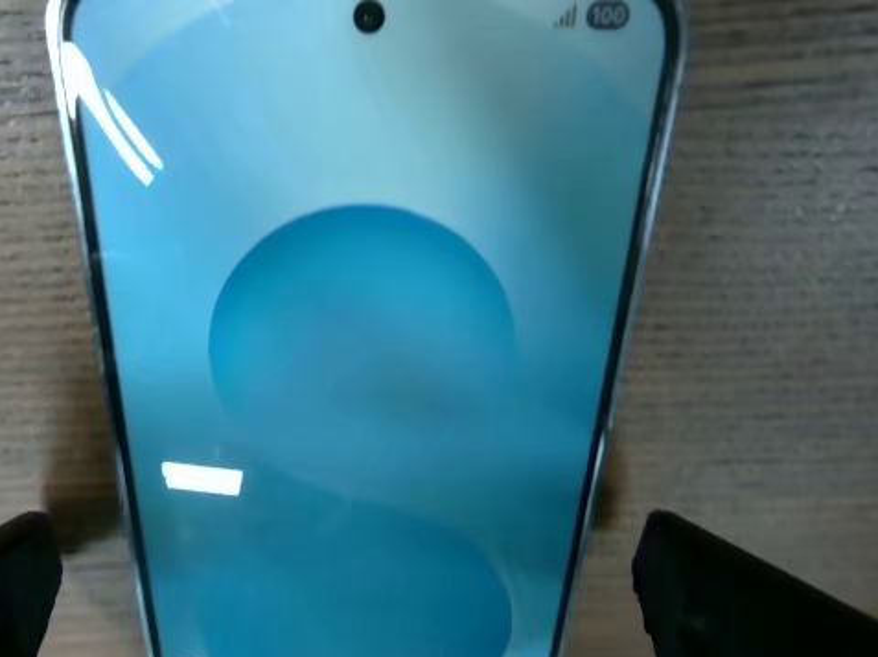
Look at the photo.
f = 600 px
From the fingertips, the distance to the phone located at x=365, y=166 comes to 5.9 cm.
